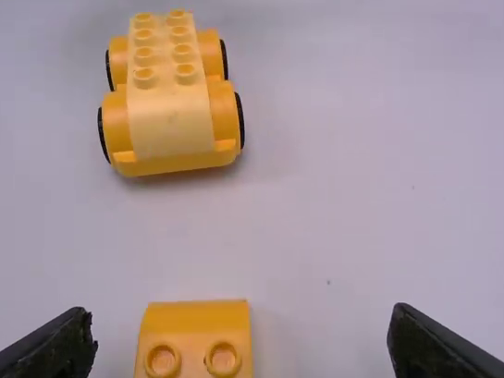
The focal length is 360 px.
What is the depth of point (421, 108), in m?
0.197
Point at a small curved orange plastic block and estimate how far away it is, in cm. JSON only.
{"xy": [196, 321], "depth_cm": 10.1}
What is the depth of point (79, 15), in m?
0.268
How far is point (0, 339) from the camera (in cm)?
12.0
